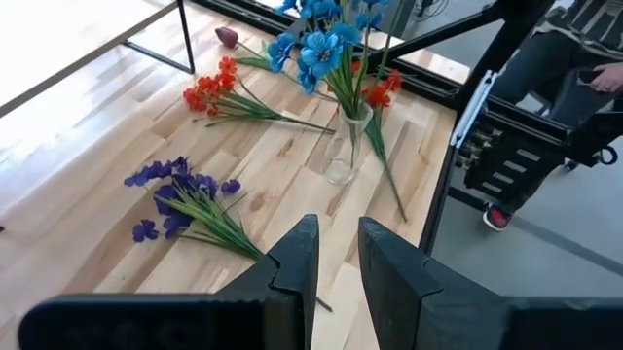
Q1. Next: the blue flower @ (321,52) or the dark red tulip @ (228,35), which is closer to the camera?
A1. the blue flower

Q2. Do you know how wide the blue flower @ (321,52) is?
A2. about 4.1cm

